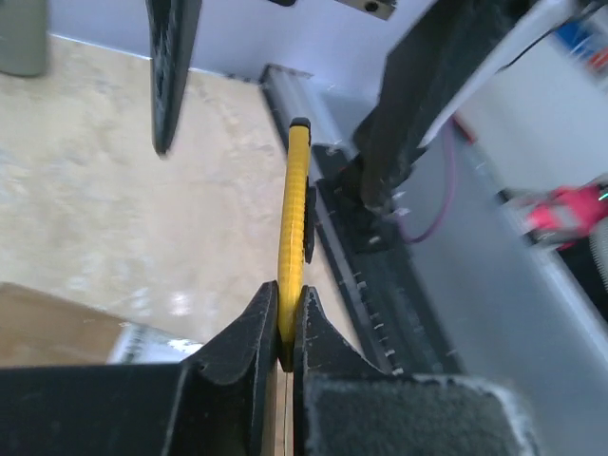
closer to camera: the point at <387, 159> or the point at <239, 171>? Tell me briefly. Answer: The point at <387, 159>, by the look of it.
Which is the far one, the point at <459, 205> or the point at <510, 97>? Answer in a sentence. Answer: The point at <510, 97> is further.
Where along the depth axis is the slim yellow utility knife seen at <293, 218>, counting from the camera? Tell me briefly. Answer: 14.7 centimeters or so.
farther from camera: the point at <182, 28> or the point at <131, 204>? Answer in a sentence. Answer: The point at <131, 204> lies farther out.
